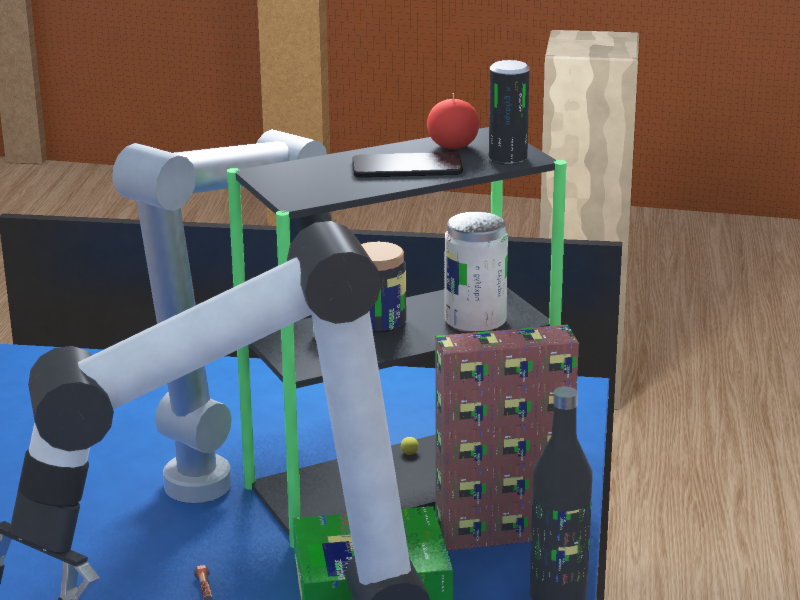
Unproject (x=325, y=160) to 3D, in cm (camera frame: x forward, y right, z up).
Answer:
(229.6, -10.2, 19.2)

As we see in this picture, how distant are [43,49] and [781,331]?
2.58 meters

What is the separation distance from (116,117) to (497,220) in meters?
3.38

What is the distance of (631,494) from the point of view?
11.962 feet

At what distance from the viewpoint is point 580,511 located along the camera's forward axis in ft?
6.98

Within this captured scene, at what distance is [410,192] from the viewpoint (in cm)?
219.4

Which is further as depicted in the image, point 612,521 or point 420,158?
point 612,521

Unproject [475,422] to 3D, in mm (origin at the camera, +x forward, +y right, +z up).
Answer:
(2234, 101, -164)

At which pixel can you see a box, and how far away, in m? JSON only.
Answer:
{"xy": [495, 428], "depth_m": 2.243}

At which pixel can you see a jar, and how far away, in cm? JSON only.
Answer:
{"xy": [476, 272], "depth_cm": 231.0}

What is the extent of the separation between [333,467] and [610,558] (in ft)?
3.60

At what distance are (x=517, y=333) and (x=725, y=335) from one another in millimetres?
2234

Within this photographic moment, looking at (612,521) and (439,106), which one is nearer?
(439,106)

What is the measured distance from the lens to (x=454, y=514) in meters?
2.29

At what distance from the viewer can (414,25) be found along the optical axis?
5.13m

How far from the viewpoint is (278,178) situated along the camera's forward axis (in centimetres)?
223.4

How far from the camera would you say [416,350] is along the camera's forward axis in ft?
7.57

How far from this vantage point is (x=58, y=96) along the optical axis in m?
5.52

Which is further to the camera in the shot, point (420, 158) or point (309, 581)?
point (420, 158)
